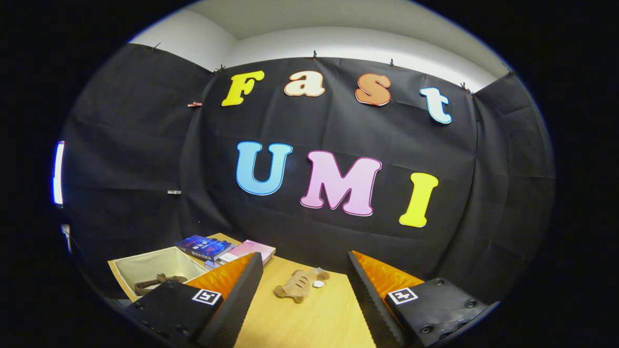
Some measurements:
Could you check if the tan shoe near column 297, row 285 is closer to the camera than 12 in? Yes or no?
no
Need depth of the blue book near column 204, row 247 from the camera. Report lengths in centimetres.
62.0 cm
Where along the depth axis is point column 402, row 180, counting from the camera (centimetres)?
75.2 cm
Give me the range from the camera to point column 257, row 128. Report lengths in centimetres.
95.5 cm
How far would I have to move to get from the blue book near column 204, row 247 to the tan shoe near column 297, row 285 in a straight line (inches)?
18.5 in
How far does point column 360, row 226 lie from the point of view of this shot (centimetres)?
76.8 cm
